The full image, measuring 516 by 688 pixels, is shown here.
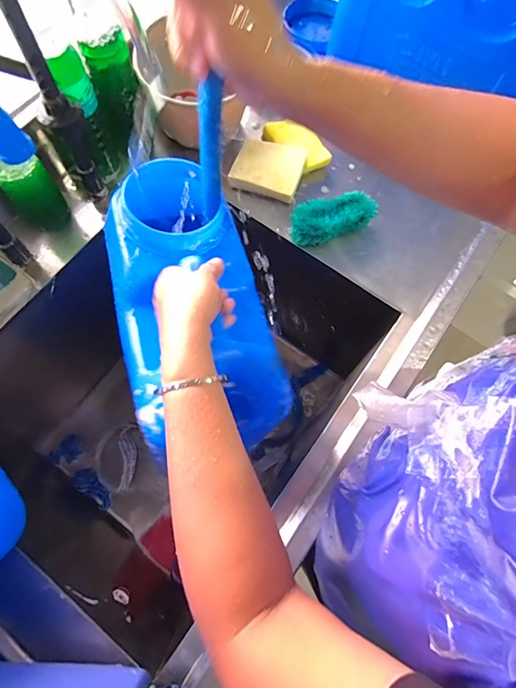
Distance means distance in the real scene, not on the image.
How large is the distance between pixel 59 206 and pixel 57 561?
1.917ft

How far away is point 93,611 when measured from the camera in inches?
17.19

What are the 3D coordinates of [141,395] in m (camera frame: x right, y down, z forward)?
(-0.120, 0.053, 0.400)

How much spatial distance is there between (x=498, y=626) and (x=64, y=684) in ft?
1.147

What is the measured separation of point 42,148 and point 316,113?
467mm

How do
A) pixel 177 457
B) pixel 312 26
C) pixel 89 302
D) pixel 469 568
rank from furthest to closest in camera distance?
pixel 89 302 → pixel 312 26 → pixel 177 457 → pixel 469 568

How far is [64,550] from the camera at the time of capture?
2.238ft

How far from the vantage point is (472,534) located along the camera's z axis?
20.7 cm

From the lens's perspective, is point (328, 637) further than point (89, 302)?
No

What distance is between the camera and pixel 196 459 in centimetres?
27.8

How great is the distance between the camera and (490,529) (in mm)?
196

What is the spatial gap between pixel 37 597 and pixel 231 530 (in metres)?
0.364

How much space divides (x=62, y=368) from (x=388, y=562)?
0.786 meters

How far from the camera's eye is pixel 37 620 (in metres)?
0.438

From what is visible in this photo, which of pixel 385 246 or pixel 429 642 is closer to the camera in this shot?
pixel 429 642

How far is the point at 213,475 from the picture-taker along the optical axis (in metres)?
0.272

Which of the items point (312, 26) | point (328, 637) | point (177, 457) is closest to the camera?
point (328, 637)

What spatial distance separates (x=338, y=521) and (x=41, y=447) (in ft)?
2.204

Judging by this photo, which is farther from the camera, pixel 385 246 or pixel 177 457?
pixel 385 246

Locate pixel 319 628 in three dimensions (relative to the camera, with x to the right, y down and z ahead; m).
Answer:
(0.036, 0.170, 0.237)

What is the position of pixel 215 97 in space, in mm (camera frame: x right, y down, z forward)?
(-35, -200, 318)

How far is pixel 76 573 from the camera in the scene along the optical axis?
66.6 centimetres

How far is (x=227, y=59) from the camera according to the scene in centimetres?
27.2
